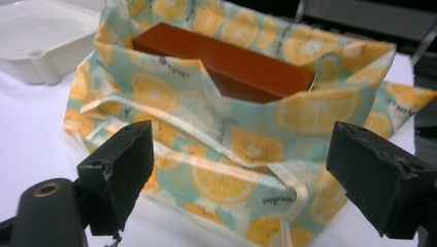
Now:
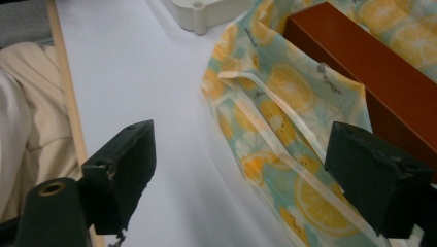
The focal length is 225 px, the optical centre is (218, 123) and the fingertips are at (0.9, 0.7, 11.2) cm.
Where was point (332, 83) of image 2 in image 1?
[177, 69]
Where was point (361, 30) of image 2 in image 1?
[197, 35]
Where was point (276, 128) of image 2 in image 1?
[155, 133]
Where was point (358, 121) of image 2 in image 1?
[209, 92]
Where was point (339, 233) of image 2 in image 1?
[244, 196]
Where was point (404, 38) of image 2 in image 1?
[229, 33]
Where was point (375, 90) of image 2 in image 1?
[213, 65]
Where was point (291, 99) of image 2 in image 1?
[159, 104]
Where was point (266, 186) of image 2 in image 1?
[164, 191]
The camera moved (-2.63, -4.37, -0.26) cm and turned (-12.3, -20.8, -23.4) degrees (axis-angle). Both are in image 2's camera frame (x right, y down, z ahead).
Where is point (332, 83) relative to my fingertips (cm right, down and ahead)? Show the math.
Match in image 1: (177, 69)
Lens distortion: small
Without the rotation = (177, 69) rotated by (12.3, 20.8, 23.4) degrees = (296, 18)
Disparity in y = 18 - 83 = -65 px
Pixels from centre = 18 - 123 = -105 px
Depth = (focal length × move down - pixels from centre × move ahead) / disparity = (225 × (-4.37) - (-105) × (-0.26)) / (-65) = (-983.25 - 27.3) / (-65) = -1010.55 / (-65) = 15.5 cm
Right of the camera = (x - centre x) × depth / focal length = (332 - 218) × 15.5 / 225 = 7.9 cm
Down from the camera = (y - centre y) × depth / focal length = (83 - 123) × 15.5 / 225 = -2.8 cm
From the fingertips = (right, down, depth) - fingertips = (7.9, -2.8, 15.5) - (0.9, 0.7, 11.2) = (7.0, -3.5, 4.3) cm
Between the fingers? no
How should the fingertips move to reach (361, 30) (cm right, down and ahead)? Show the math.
Match in image 1: (197, 35)
Lens distortion: small
Without the rotation = (197, 35) rotated by (12.3, 20.8, 23.4) degrees = (337, -17)
Disparity in y = -17 - 30 = -47 px
Pixels from centre = -17 - 123 = -140 px
Depth = (focal length × move down - pixels from centre × move ahead) / disparity = (225 × (-4.37) - (-140) × (-0.26)) / (-47) = (-983.25 - 36.4) / (-47) = -1019.65 / (-47) = 21.7 cm
Right of the camera ≈ 14.0 cm
Down from the camera ≈ -9.1 cm
From the fingertips = (right, down, depth) - fingertips = (14.0, -9.1, 21.7) - (0.9, 0.7, 11.2) = (13.1, -9.8, 10.5) cm
Between the fingers? no
